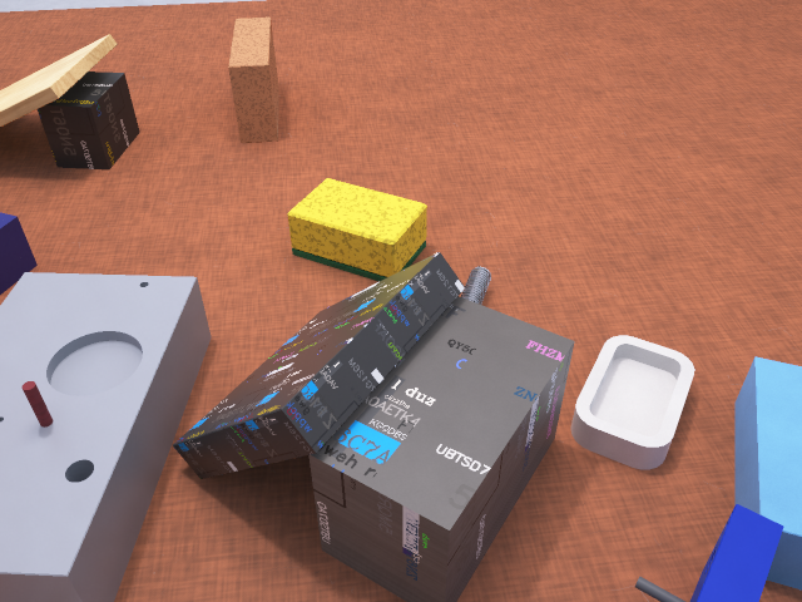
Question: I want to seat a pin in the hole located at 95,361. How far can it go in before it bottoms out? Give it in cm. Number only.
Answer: 0.8

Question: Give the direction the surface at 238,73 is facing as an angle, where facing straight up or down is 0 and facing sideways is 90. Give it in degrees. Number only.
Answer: 89

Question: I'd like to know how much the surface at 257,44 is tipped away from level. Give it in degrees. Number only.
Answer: 0

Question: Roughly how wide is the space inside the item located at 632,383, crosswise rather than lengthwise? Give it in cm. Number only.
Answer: 4.0

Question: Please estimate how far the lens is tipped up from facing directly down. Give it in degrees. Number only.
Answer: 50

